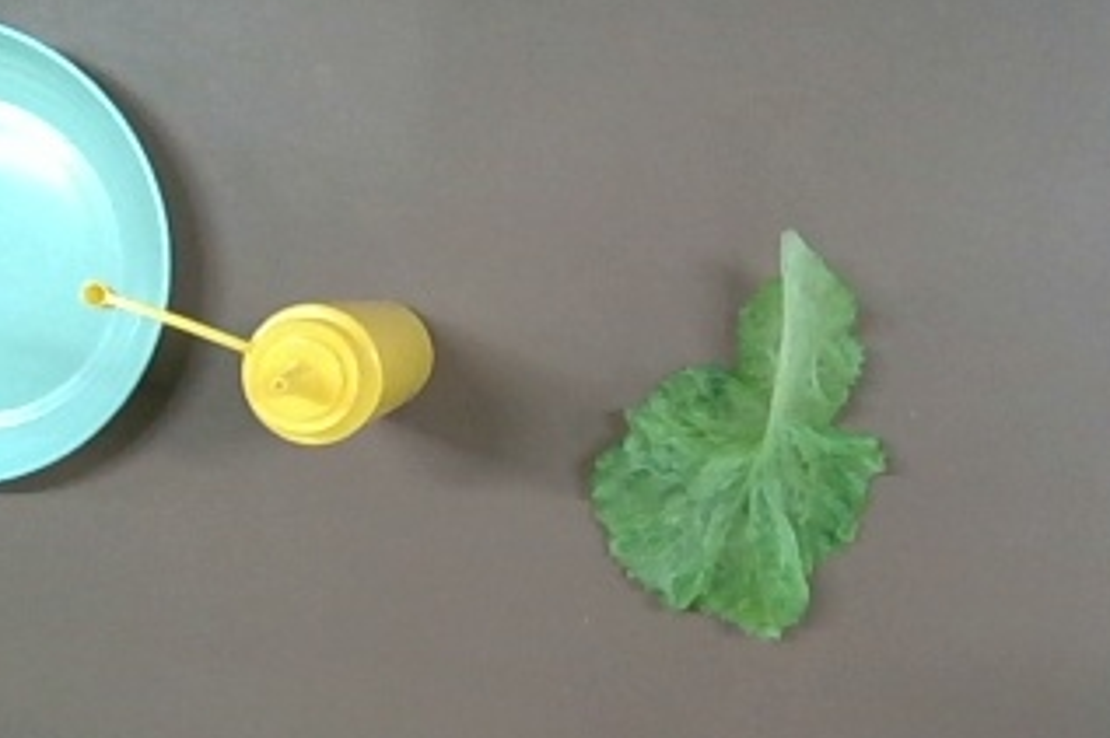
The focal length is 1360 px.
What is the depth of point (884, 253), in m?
0.59
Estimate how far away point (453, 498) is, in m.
0.61
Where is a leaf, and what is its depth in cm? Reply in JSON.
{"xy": [730, 484], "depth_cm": 59.1}
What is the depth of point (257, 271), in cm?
59.4
